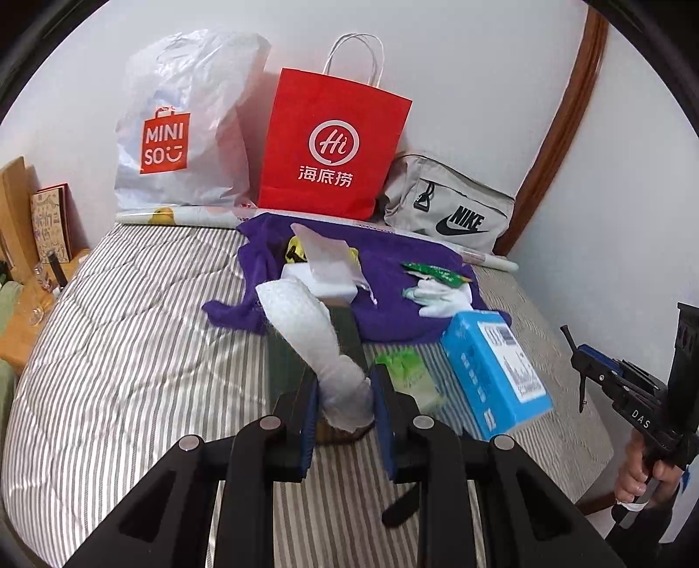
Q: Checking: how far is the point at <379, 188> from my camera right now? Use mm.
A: Around 482 mm.
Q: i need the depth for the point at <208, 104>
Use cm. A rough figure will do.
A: 27 cm from the camera.
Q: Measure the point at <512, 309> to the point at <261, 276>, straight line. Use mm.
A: The distance is about 489 mm.
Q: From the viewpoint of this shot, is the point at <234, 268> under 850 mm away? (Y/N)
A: Y
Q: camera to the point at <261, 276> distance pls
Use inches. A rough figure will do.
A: Roughly 12 in.
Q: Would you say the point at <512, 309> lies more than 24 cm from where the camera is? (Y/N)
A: Y
